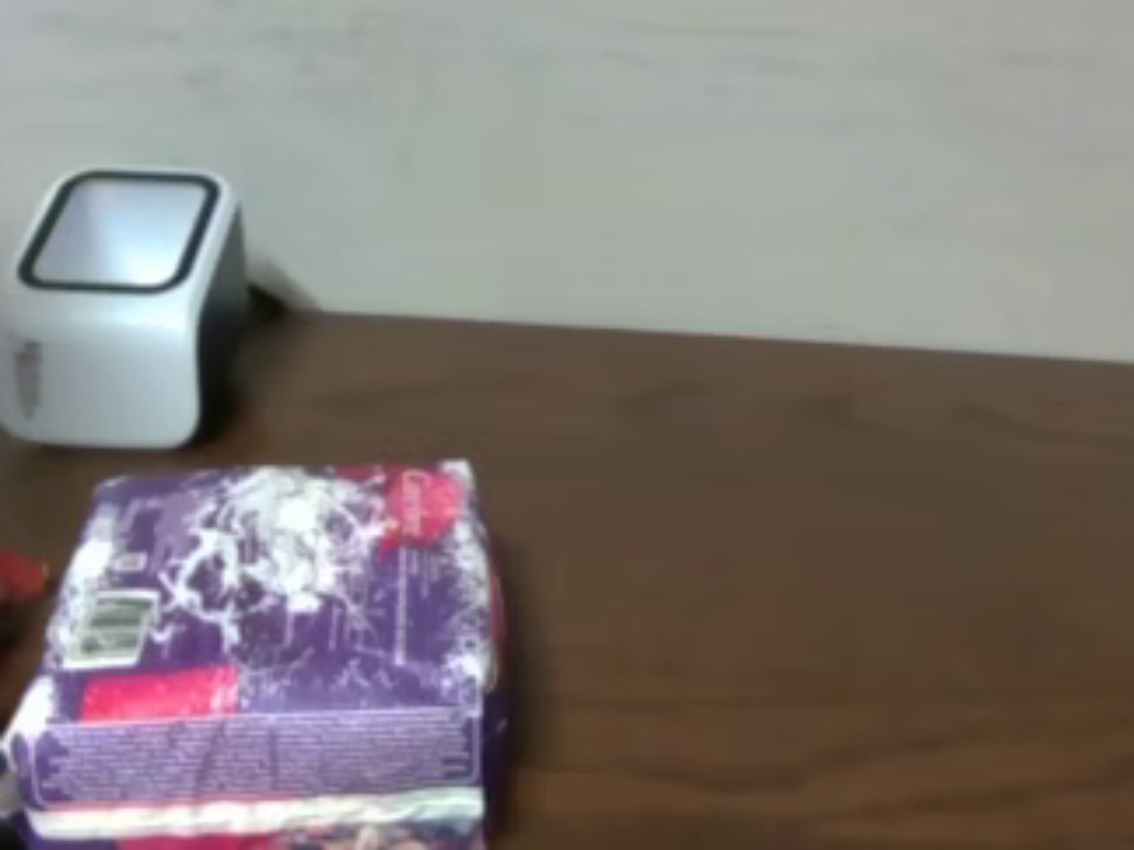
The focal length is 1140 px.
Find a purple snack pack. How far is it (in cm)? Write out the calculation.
Pixel: (257, 722)
Edges: (41, 668), (496, 661)
Apparent size = √((496 - 41)² + (668 - 661)²) = 455 px
Physical size ≈ 11.0 cm
Depth = focal length × physical size / apparent size = 1140 × 11.0 / 455 = 27.6 cm
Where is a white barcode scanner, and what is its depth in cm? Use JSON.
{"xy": [117, 302], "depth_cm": 45.5}
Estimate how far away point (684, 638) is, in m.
0.386
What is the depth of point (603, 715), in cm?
35.2
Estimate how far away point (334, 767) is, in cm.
27.7
